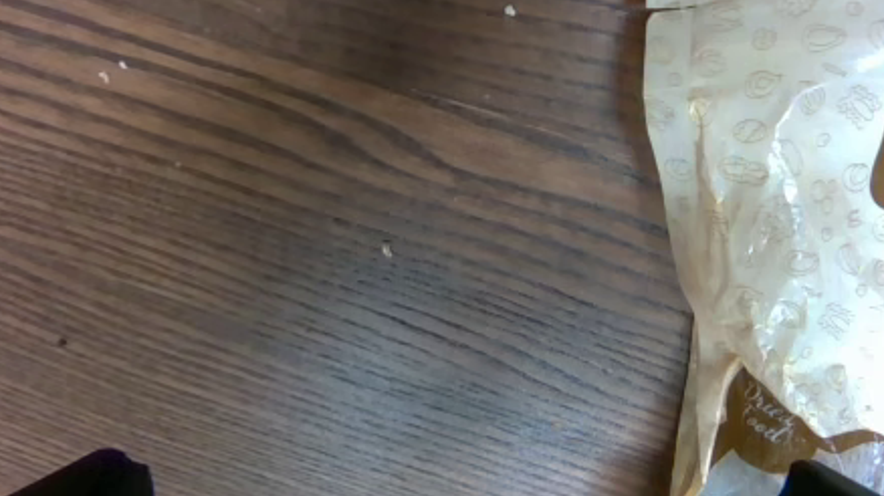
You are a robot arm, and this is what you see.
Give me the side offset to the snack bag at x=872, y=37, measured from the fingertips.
Right 7.1 cm.

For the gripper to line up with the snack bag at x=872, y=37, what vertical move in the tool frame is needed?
Up 5.8 cm.

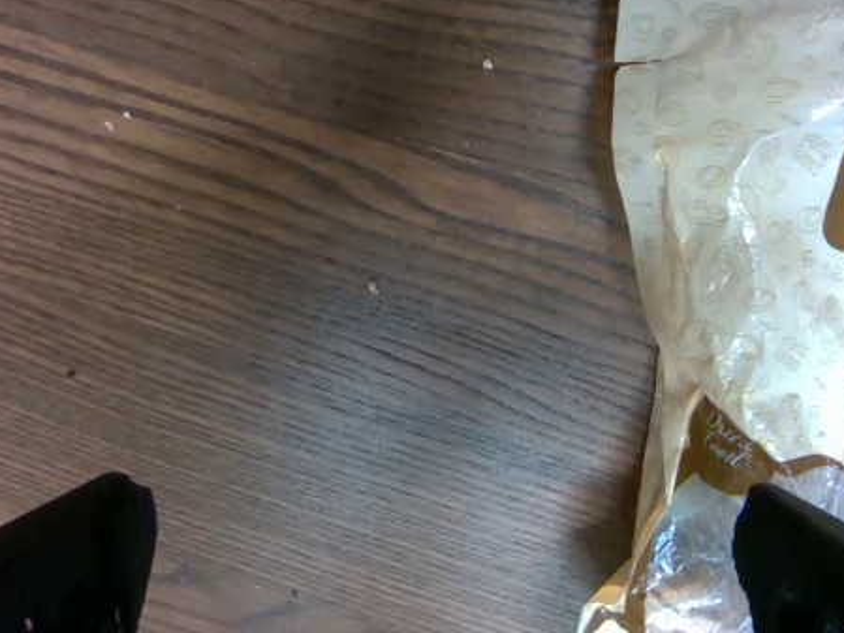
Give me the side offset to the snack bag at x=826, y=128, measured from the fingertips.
Right 7.2 cm.

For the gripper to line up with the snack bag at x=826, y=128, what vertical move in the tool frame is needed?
Up 5.1 cm.

